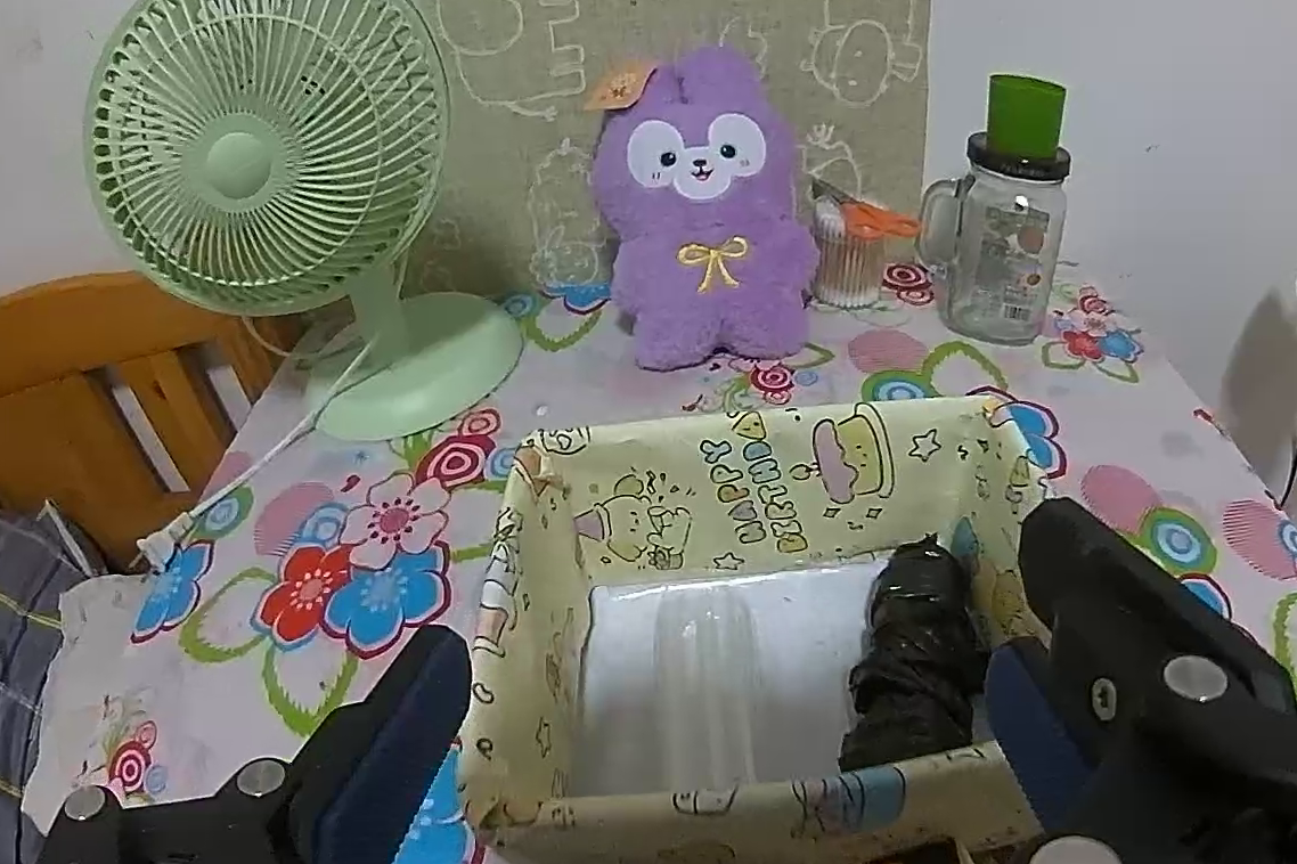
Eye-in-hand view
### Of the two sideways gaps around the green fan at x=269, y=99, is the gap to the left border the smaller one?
yes

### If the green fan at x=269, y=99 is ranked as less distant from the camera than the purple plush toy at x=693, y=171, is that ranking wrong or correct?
correct

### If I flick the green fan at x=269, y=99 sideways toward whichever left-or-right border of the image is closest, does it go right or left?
left

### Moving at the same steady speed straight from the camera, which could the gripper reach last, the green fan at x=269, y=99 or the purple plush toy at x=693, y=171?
the purple plush toy

